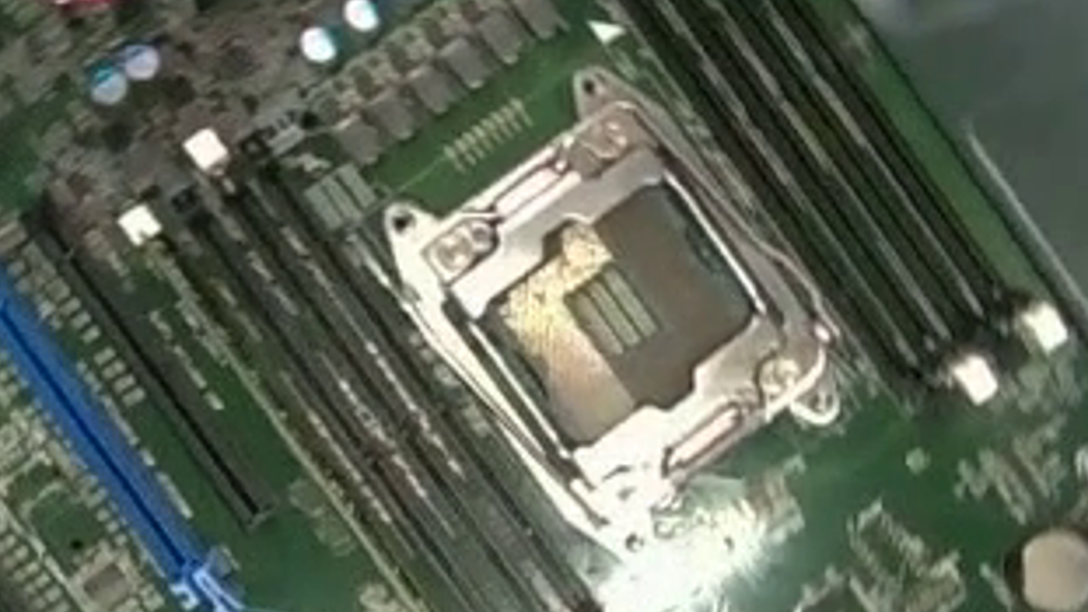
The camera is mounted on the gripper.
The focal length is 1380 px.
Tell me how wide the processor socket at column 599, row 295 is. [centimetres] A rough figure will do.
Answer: Around 8 cm, I'd say.
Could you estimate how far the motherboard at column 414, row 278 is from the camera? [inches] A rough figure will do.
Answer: It's about 13 in away.
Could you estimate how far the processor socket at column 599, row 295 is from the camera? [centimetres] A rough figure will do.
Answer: I'd say 33 cm.
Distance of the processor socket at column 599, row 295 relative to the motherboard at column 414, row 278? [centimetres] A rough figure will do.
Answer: roughly 4 cm
